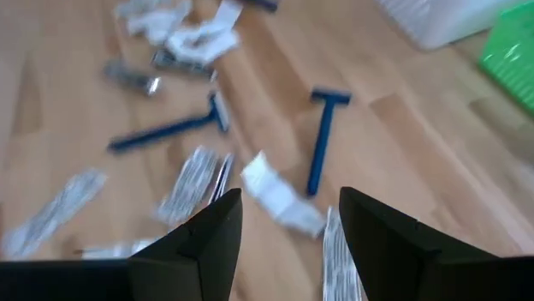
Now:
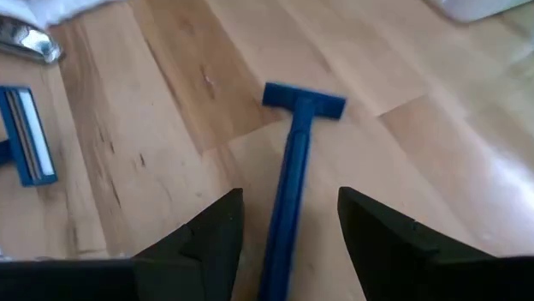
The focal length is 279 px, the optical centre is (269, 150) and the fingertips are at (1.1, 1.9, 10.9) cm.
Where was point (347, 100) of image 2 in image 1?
[352, 97]
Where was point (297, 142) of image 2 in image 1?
[325, 122]
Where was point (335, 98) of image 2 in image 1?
[345, 96]
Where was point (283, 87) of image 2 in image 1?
[319, 93]
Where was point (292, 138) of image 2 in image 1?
[323, 120]
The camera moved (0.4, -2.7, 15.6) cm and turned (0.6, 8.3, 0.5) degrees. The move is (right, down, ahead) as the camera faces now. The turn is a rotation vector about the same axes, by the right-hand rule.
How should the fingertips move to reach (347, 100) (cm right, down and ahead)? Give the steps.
Match in image 1: (352, 97)
Lens distortion: small
Without the rotation = (352, 97) rotated by (-0.6, -8.3, -0.5) degrees = (309, 101)
Parallax in x = 309 - 347 = -38 px
Pixels from centre = 309 - 269 = 40 px
Depth = (focal length * move right - pixels from centre * move ahead) / parallax = (279 * 0.4 - 40 * 15.6) / (-38) = (111.6 - 624) / (-38) = -512.4 / (-38) = 13.5 cm
Right of the camera = (x - centre x) * depth / focal length = (347 - 269) * 13.5 / 279 = 3.8 cm
Down from the camera = (y - centre y) * depth / focal length = (100 - 150) * 13.5 / 279 = -2.4 cm
From the fingertips = (right, down, depth) - fingertips = (3.8, -2.4, 13.5) - (1.1, 1.9, 10.9) = (2.7, -4.3, 2.6) cm
Would closing now pinch that exact spot? no
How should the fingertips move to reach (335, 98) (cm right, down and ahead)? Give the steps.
Match in image 1: (345, 96)
Lens distortion: small, but the shift is too small to rely on once the turn is undone
Estimated depth: about 13.4 cm
Right of the camera = (x - centre x) * depth / focal length = (335 - 269) * 13.4 / 279 = 3.2 cm
Down from the camera = (y - centre y) * depth / focal length = (98 - 150) * 13.4 / 279 = -2.5 cm
From the fingertips = (right, down, depth) - fingertips = (3.2, -2.5, 13.4) - (1.1, 1.9, 10.9) = (2.1, -4.4, 2.5) cm
Would closing now pinch that exact spot? no
